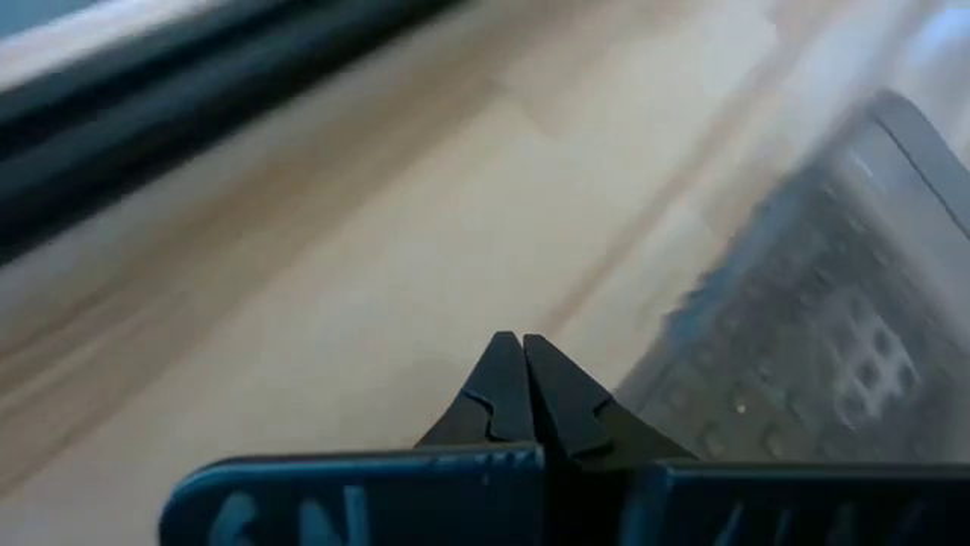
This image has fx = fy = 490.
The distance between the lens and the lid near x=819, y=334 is 17.5 cm.
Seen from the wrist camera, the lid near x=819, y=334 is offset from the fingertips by 10.9 cm right.
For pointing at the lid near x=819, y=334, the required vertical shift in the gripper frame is down.
